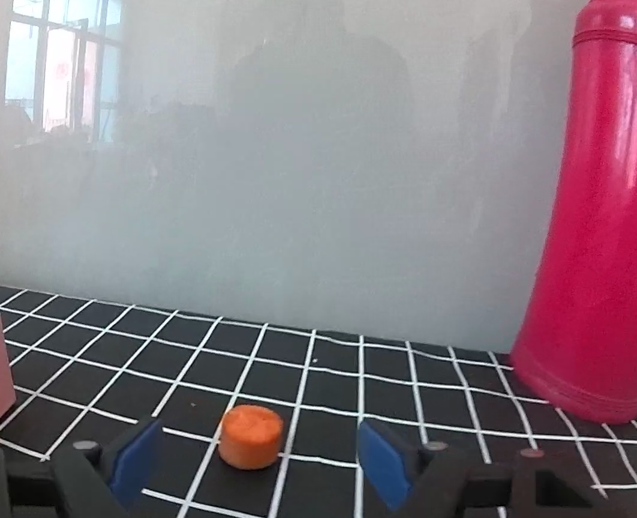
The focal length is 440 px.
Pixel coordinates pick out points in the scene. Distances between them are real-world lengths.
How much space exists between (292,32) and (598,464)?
39.7 cm

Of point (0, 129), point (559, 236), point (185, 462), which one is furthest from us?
point (0, 129)

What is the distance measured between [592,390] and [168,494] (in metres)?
0.297

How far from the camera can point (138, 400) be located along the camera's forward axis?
24.1cm

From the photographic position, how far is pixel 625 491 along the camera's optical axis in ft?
0.667

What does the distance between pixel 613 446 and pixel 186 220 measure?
0.396 meters

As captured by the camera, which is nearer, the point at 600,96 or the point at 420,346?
the point at 600,96

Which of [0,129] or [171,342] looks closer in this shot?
[171,342]

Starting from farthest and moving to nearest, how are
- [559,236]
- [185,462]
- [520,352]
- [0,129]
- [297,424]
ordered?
1. [0,129]
2. [520,352]
3. [559,236]
4. [297,424]
5. [185,462]

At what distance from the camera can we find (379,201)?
1.235 feet

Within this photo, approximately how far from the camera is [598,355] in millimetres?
279

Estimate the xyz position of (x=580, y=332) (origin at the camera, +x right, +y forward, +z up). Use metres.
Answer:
(0.197, 0.288, -0.047)

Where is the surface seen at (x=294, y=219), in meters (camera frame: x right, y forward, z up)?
(-0.021, 0.384, 0.034)

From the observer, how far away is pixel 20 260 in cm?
40.5

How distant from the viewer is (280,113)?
1.189 ft

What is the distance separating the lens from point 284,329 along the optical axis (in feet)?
1.186

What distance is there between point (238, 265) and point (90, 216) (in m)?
0.155

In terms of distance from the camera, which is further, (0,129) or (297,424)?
(0,129)

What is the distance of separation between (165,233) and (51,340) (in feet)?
0.480

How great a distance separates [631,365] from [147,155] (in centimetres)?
43.9

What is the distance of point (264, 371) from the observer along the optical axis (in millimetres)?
297

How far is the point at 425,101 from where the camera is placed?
0.353 meters

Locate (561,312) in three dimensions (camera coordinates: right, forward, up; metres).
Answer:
(0.187, 0.303, -0.034)
